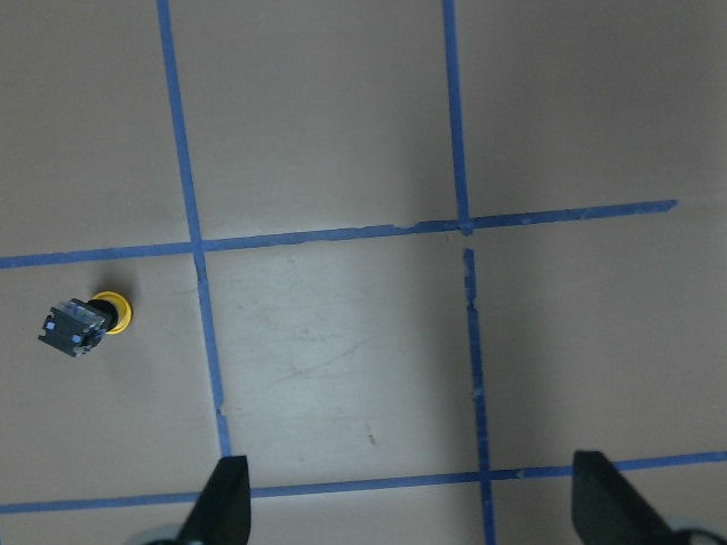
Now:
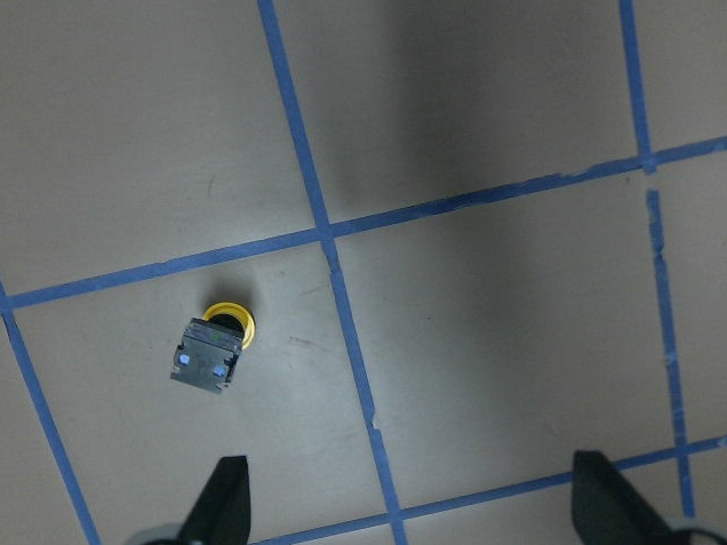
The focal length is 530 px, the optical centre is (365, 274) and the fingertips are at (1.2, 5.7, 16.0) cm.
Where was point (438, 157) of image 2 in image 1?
[294, 198]
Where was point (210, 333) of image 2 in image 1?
[79, 310]
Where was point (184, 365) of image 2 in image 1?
[49, 330]
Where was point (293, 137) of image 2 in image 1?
[180, 168]
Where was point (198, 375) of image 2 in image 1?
[59, 340]
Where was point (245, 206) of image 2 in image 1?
[136, 217]
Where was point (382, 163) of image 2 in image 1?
[248, 197]
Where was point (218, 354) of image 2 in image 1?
[78, 326]
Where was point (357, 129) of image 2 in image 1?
[231, 168]
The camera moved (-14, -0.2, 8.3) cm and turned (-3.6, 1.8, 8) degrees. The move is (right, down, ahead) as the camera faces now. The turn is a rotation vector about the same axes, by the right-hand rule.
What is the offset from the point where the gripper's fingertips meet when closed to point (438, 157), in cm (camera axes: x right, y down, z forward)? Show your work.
In image 1: (294, 198)
Lens distortion: small
Without the rotation = (294, 198) rotated by (3.6, -1.8, -8) degrees = (264, 175)
Parallax in x = 264 − 438 = -174 px
Pixels from centre = 264 − 365 = -101 px
Depth = (focal length × move right − pixels from centre × move ahead) ÷ parallax = (530 × (-14) − (-101) × 8.3) ÷ (-174) = (-7420 − (-838.3)) ÷ (-174) = -6581.7 ÷ (-174) = 37.8 cm
Right of the camera = (x − centre x) × depth ÷ focal length = (438 − 365) × 37.8 ÷ 530 = 5.2 cm
Down from the camera = (y − centre y) × depth ÷ focal length = (157 − 274) × 37.8 ÷ 530 = -8.3 cm
Offset = (right, down, depth) − fingertips = (5.2, -8.3, 37.8) − (1.2, 5.7, 16.0) = (4.0, -14.0, 21.8) cm
Would the fingertips close on that exact spot? no
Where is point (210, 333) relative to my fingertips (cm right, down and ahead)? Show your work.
In image 1: (79, 310)
Lens distortion: small
Without the rotation = (79, 310) rotated by (3.6, -1.8, -8) degrees = (64, 318)
Parallax in x = 64 − 210 = -146 px
Pixels from centre = 64 − 365 = -301 px
Depth = (focal length × move right − pixels from centre × move ahead) ÷ parallax = (530 × (-14) − (-301) × 8.3) ÷ (-146) = (-7420 − (-2498.3)) ÷ (-146) = -4921.7 ÷ (-146) = 33.7 cm
Right of the camera = (x − centre x) × depth ÷ focal length = (210 − 365) × 33.7 ÷ 530 = -9.9 cm
Down from the camera = (y − centre y) × depth ÷ focal length = (333 − 274) × 33.7 ÷ 530 = 3.8 cm
Offset = (right, down, depth) − fingertips = (-9.9, 3.8, 33.7) − (1.2, 5.7, 16.0) = (-11.1, -1.9, 17.7) cm
Would the fingertips close on that exact spot? no
